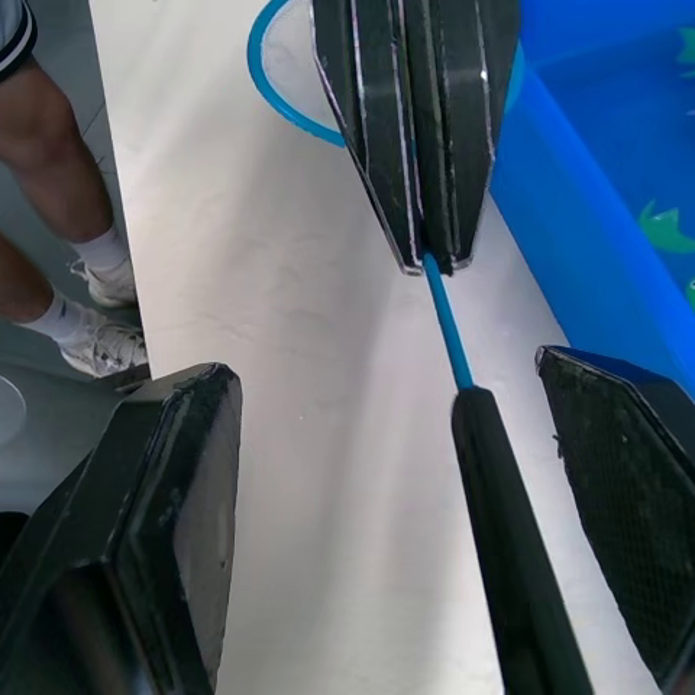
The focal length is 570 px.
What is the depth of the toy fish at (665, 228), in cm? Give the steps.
Actual size ≈ 2.5 cm
Endpoints: (648, 204), (683, 252)
Size in pixels = √((683 - 648)² + (252 - 204)²) = 59 px
Distance = focal length × actual size / size in pixels = 570 × 2.5 / 59 = 24.2 cm
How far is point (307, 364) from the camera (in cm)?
25.6
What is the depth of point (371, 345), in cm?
25.6
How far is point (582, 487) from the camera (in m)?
0.084
